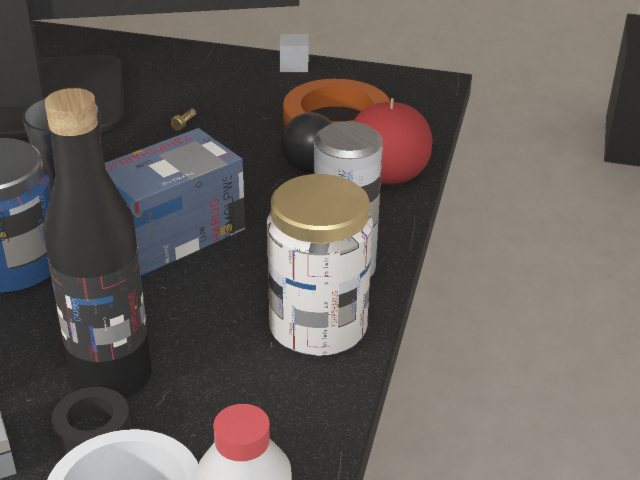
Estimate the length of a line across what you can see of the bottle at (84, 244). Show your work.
Actual span ≈ 5.8 cm
Edge pixels: (46, 249), (135, 238)
Apparent span = √((135 - 46)² + (249 - 238)²) = 90 px
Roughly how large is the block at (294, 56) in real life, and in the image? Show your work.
Actual span ≈ 4.2 cm
Edge pixels: (294, 34), (294, 71)
Apparent span = 71 - 34 = 37 px
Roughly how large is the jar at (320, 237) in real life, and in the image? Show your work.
Actual span ≈ 13.7 cm
Edge pixels: (320, 174), (320, 355)
Apparent span = 355 - 174 = 181 px
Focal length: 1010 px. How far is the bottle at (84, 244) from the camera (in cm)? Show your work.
Depth = focal length × actual span / apparent span = 1010 × 5.8 / 90 = 65.1 cm
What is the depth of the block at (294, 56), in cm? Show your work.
Depth = focal length × actual span / apparent span = 1010 × 4.2 / 37 = 114.6 cm
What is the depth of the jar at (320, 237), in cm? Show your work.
Depth = focal length × actual span / apparent span = 1010 × 13.7 / 181 = 76.4 cm
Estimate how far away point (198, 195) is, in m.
0.849
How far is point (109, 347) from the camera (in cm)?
70.1
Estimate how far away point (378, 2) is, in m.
3.401
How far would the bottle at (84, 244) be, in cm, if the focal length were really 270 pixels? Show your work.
Depth = focal length × actual span / apparent span = 270 × 5.8 / 90 = 17.4 cm
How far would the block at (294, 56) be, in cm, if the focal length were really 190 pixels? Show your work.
Depth = focal length × actual span / apparent span = 190 × 4.2 / 37 = 21.6 cm
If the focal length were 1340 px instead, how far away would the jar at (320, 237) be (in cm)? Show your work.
Depth = focal length × actual span / apparent span = 1340 × 13.7 / 181 = 101.4 cm
